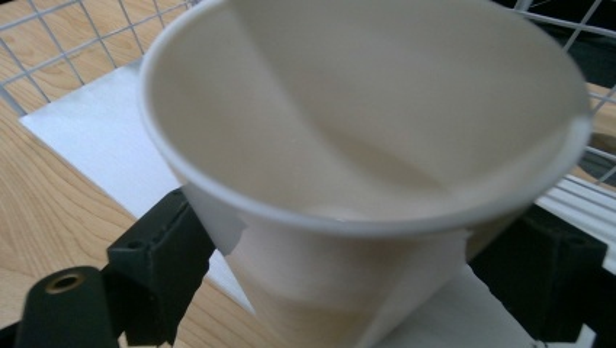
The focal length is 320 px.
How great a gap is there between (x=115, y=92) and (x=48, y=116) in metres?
0.042

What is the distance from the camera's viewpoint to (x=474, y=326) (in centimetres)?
13.0

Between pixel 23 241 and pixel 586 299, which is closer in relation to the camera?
pixel 586 299

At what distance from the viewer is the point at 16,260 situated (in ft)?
0.515

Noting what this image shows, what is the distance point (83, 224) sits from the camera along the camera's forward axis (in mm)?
170

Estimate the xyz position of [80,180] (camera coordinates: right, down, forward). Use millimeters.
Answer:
(-137, 4, 189)

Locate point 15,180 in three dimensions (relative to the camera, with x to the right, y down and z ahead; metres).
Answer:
(-0.175, 0.004, 0.188)

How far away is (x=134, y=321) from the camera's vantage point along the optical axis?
6.4 centimetres

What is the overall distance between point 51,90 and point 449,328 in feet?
1.018

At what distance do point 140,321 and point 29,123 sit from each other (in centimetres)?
20.3

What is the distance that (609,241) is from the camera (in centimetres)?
14.7

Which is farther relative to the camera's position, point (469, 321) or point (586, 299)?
point (469, 321)

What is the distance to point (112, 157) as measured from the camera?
0.180 m

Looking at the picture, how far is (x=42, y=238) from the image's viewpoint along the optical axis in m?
0.165

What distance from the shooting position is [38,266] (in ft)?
0.509

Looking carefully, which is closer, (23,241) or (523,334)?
(523,334)

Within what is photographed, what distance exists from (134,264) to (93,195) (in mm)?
152
